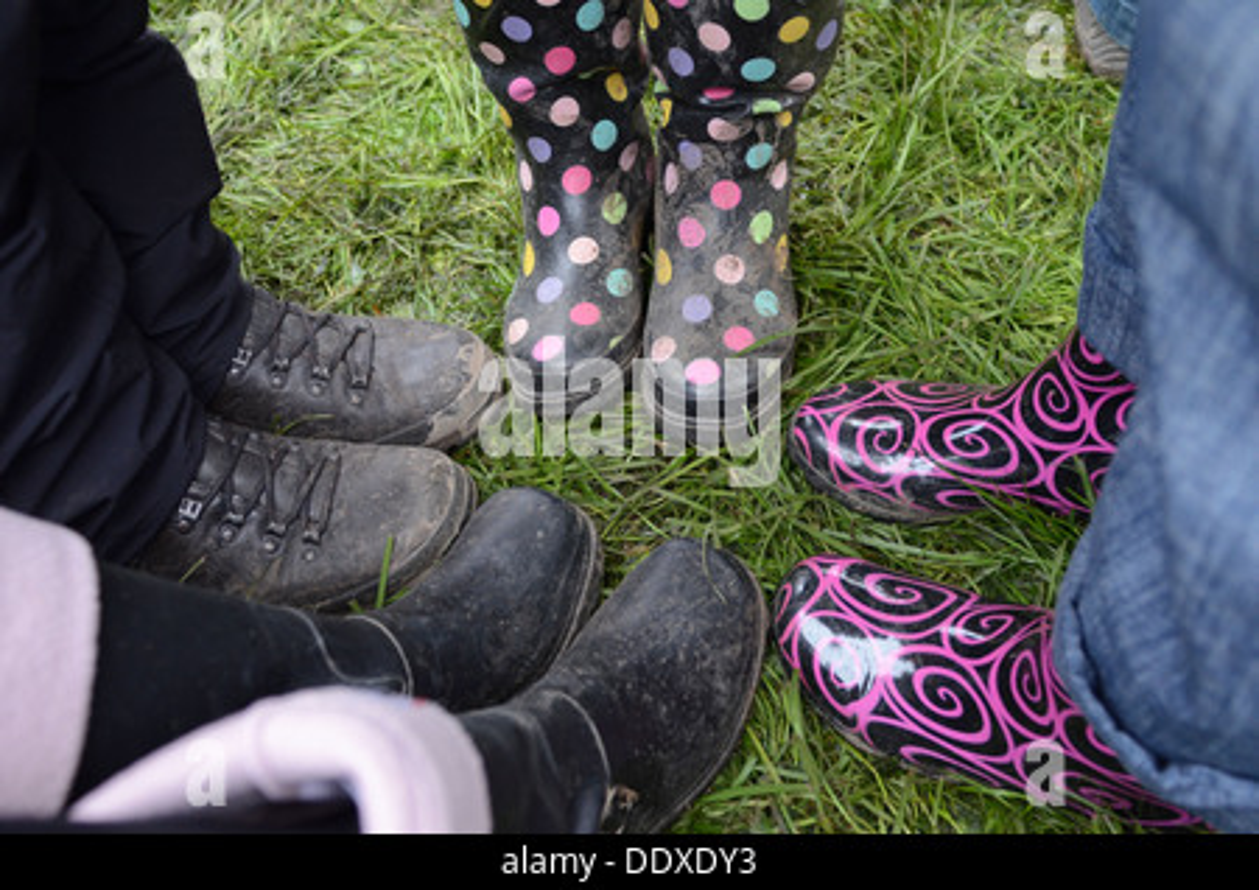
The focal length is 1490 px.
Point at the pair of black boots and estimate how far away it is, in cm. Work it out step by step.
Location: (479, 661)
Endpoints: (104, 656), (759, 673)
Size in the image = √((759 - 104)² + (673 - 656)²) = 655 px
Physical size ≈ 36.2 cm
Distance from the camera = focal length × physical size / size in the image = 1490 × 36.2 / 655 = 82.3 cm
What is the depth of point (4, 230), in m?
0.78
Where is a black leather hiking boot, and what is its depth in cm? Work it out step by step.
Location: (311, 519)
Endpoints: (149, 544), (471, 507)
Size in the image = √((471 - 149)² + (544 - 507)²) = 324 px
Physical size ≈ 20.2 cm
Distance from the camera = focal length × physical size / size in the image = 1490 × 20.2 / 324 = 92.9 cm
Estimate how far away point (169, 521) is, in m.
0.90
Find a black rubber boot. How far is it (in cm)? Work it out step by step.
Location: (370, 647)
Endpoints: (96, 692), (600, 575)
Size in the image = √((600 - 96)² + (692 - 575)²) = 517 px
Physical size ≈ 27.2 cm
Distance from the camera = focal length × physical size / size in the image = 1490 × 27.2 / 517 = 78.4 cm
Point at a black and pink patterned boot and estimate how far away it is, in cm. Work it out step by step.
Location: (949, 684)
Endpoints: (781, 589), (1196, 824)
Size in the image = √((1196 - 781)² + (824 - 589)²) = 477 px
Physical size ≈ 27.3 cm
Distance from the camera = focal length × physical size / size in the image = 1490 × 27.3 / 477 = 85.3 cm
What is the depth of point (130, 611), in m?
0.67
